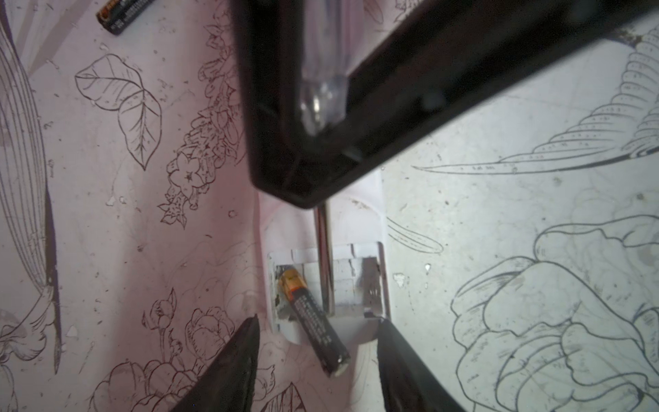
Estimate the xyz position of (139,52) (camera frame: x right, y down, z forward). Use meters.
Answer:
(-0.097, -0.077, 0.127)

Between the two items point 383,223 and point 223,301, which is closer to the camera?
point 383,223

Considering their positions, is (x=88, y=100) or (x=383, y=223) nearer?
(x=383, y=223)

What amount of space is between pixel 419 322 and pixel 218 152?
0.421 feet

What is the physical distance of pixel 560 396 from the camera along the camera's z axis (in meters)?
0.105

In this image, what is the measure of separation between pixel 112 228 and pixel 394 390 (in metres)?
0.154

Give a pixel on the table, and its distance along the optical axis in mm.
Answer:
(499,220), 108 mm

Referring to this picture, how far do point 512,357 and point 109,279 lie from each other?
0.207 m

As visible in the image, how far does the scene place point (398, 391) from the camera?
74 mm

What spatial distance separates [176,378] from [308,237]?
10.4 cm

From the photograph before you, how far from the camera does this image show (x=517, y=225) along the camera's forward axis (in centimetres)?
10.7

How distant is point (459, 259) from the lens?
11.0 cm

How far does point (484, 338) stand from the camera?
108 millimetres

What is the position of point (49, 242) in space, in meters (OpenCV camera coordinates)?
(-0.152, 0.022, 0.131)

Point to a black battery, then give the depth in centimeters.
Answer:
(313, 321), 8.7 centimeters

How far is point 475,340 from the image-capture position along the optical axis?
0.108 meters

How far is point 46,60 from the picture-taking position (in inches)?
5.25

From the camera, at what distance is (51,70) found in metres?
0.133
